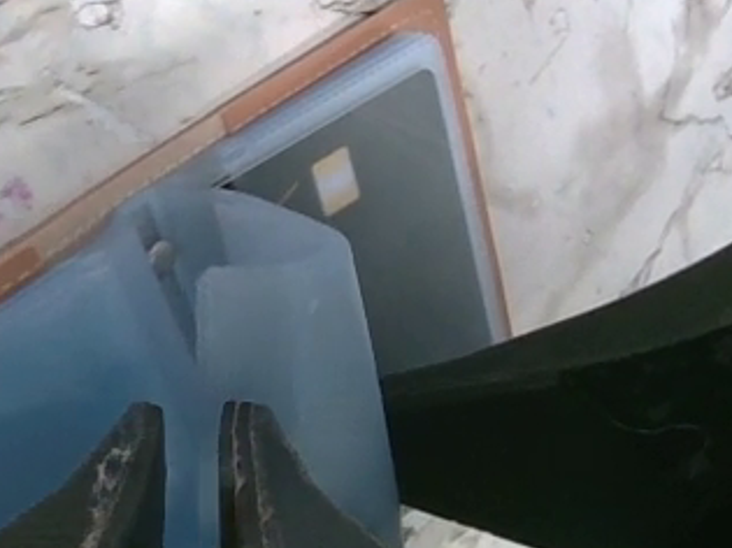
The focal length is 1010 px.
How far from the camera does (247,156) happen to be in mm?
180

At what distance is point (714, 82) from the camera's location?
0.313 meters

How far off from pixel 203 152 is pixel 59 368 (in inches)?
1.83

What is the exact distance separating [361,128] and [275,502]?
0.358ft

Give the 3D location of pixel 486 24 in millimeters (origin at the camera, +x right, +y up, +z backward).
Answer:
(26, 55, -229)

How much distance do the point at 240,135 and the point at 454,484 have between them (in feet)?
0.241

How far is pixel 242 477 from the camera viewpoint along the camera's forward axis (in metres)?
0.109

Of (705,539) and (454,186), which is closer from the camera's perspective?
(705,539)

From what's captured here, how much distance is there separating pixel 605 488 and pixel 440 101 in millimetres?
85

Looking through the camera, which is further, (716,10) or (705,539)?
(716,10)

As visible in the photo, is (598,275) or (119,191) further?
(598,275)

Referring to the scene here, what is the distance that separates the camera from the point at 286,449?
0.392ft

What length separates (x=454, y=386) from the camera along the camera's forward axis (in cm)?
16.9

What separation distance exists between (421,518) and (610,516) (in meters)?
0.075

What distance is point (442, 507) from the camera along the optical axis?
0.189 metres

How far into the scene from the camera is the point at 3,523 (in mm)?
155

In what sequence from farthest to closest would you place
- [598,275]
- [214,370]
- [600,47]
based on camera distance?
[598,275], [600,47], [214,370]

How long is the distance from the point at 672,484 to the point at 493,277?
3.11 inches

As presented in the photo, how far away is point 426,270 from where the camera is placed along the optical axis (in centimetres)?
21.8

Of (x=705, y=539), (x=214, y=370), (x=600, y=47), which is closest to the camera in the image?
(x=214, y=370)

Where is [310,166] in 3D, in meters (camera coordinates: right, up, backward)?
(-0.011, 0.020, -0.189)

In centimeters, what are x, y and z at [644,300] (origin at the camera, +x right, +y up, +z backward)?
(4.2, -0.4, -16.2)

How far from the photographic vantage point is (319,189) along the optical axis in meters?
0.192
